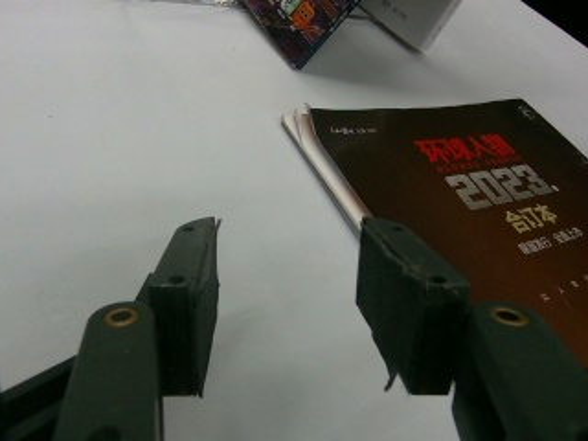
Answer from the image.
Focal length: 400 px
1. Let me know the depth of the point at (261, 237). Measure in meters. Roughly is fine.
The camera sees the point at (261, 237) at a depth of 0.16m.
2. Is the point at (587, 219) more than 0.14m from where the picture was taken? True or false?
True.
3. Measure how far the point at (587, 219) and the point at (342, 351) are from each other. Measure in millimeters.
The actual distance between the point at (587, 219) and the point at (342, 351) is close to 185mm.
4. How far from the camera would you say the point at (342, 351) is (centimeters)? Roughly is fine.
The depth of the point at (342, 351) is 14cm.
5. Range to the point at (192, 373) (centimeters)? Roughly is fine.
Along the camera's viewing axis, the point at (192, 373) is 7cm out.
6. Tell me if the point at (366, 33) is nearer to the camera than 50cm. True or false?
True.
